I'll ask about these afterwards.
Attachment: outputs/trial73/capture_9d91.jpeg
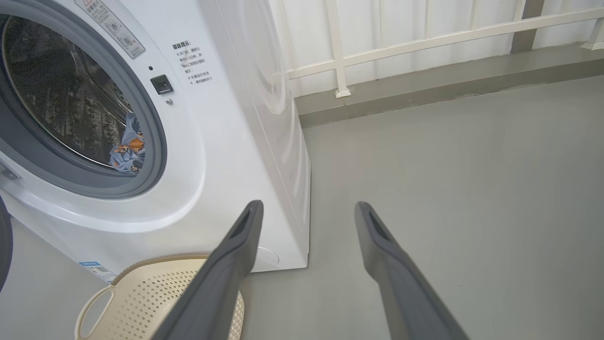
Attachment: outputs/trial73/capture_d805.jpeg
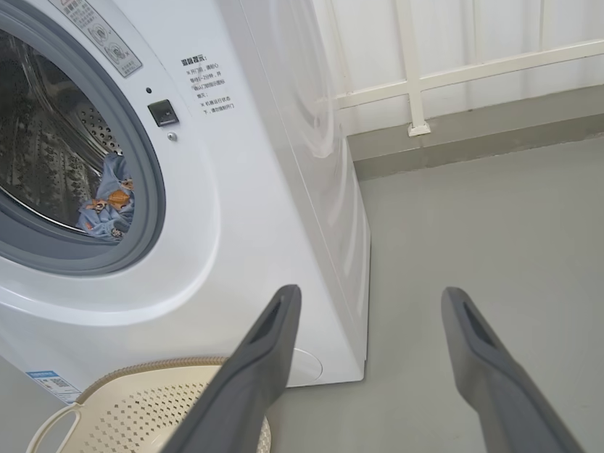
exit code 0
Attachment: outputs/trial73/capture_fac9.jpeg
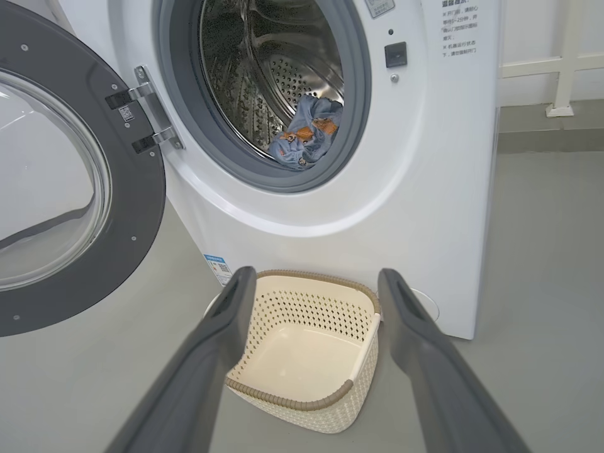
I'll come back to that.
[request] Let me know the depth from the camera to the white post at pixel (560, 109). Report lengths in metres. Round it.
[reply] Around 0.83 m.
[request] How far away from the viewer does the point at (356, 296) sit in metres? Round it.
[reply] Approximately 0.51 m.
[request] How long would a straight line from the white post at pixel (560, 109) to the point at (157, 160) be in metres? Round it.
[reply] Looks like 1.03 m.
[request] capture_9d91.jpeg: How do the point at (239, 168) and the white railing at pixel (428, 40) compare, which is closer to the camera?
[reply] The point at (239, 168) is closest.
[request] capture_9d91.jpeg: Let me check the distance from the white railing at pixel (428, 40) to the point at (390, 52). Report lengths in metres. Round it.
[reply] Estimated: 0.15 m.
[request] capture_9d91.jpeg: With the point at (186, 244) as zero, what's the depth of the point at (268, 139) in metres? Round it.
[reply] Estimated -0.10 m.
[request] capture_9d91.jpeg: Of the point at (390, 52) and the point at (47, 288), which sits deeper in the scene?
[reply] The point at (390, 52) is further away.
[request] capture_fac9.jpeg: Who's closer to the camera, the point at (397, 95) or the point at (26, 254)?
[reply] The closer one is the point at (397, 95).
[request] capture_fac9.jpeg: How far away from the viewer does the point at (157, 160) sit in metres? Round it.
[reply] I'd say 0.52 m.
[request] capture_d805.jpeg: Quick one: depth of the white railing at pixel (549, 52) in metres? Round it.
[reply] Roughly 0.88 m from the viewpoint.
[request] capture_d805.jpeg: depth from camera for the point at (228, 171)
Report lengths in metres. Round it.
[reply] About 0.35 m.
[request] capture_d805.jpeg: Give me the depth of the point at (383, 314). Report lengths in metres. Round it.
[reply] Roughly 0.62 m from the viewpoint.
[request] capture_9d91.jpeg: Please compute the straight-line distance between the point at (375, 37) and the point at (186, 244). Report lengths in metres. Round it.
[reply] Looks like 0.98 m.
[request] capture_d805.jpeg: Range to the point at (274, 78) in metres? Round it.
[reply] 0.36 m.
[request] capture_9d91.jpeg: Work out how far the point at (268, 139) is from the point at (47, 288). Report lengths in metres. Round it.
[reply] ~0.88 m
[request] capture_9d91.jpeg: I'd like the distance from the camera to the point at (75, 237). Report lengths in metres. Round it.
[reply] That's 0.48 m.
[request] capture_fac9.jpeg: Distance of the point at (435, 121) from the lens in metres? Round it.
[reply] It's about 0.31 m away.
